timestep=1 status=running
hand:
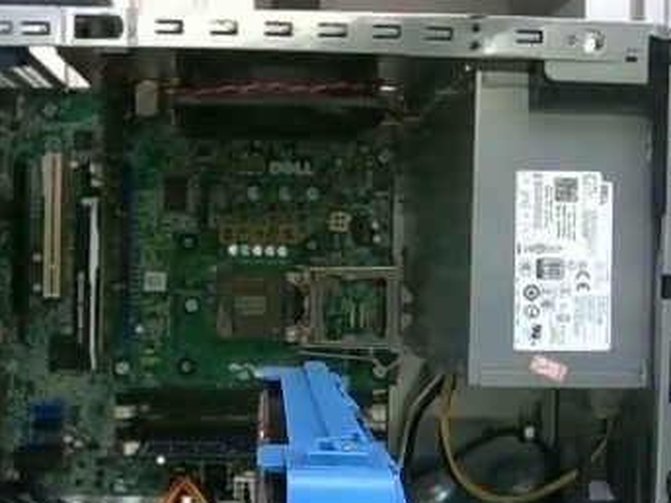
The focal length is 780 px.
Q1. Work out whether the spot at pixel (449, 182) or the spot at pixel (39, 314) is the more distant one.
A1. The spot at pixel (39, 314)

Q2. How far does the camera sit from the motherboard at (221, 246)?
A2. 18 in

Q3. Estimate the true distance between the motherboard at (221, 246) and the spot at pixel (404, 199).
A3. 5 in

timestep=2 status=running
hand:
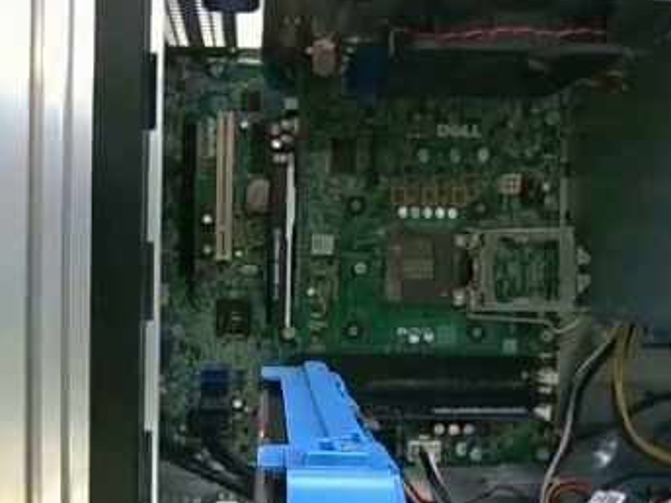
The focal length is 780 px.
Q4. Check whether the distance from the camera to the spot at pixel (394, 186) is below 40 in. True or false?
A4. True

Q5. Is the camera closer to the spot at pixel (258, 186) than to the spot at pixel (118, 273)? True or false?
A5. False

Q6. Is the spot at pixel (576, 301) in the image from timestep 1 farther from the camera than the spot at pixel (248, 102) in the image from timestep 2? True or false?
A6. False

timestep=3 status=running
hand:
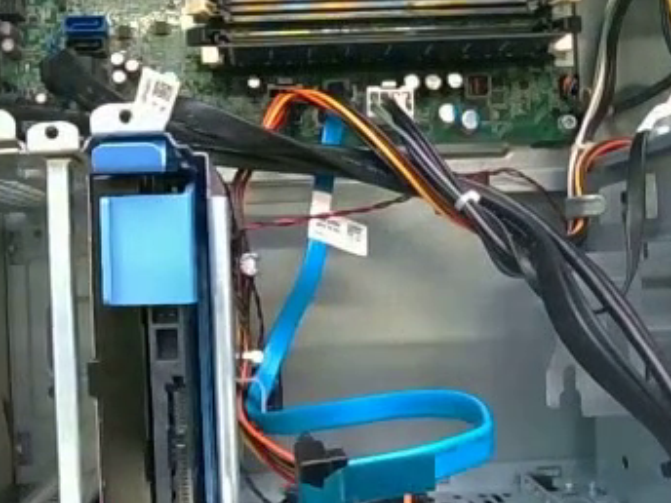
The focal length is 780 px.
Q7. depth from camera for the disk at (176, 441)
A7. 7 in

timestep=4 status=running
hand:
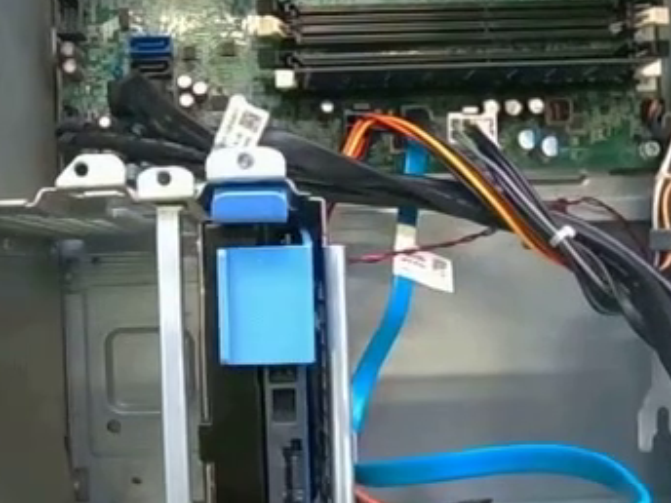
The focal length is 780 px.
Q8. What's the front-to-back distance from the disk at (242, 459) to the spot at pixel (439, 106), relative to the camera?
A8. 5 in

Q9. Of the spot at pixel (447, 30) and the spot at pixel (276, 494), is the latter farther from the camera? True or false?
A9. False

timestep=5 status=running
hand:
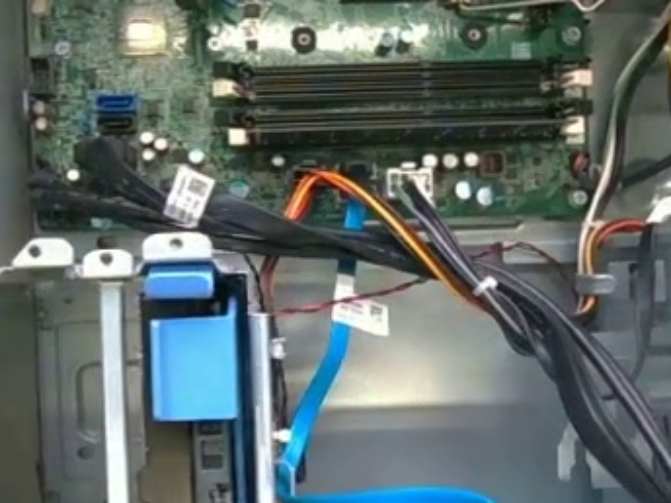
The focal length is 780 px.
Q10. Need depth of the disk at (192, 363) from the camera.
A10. 8 in

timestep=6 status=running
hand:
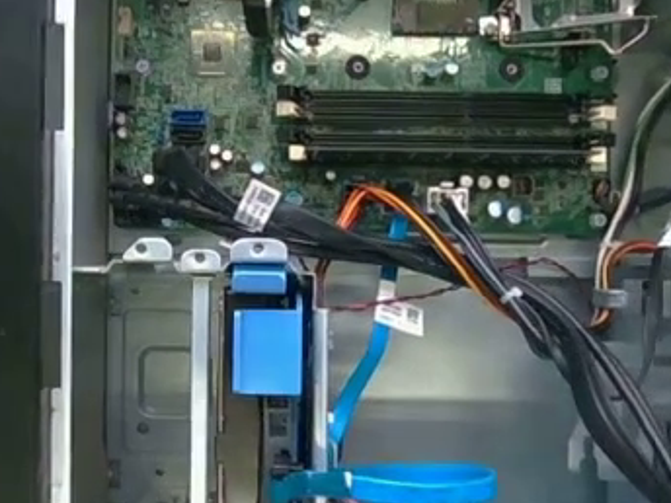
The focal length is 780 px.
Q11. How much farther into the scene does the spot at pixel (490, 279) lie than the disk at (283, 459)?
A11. 4 in

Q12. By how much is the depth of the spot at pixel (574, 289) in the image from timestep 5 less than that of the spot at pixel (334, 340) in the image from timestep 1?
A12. 5 in

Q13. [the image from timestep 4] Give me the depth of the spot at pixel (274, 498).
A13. 7 in

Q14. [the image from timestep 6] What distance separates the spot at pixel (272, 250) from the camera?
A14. 9 in

